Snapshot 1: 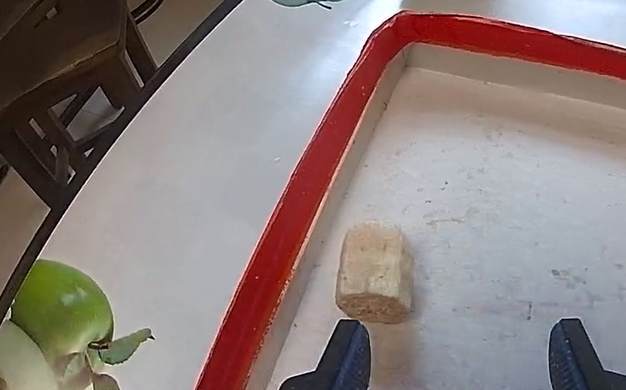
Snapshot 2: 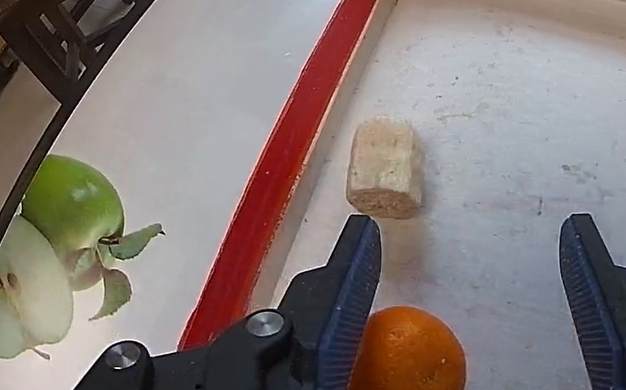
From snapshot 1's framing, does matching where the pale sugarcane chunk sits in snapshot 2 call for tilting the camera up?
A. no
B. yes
A. no

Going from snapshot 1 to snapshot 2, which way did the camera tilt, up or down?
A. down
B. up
A. down

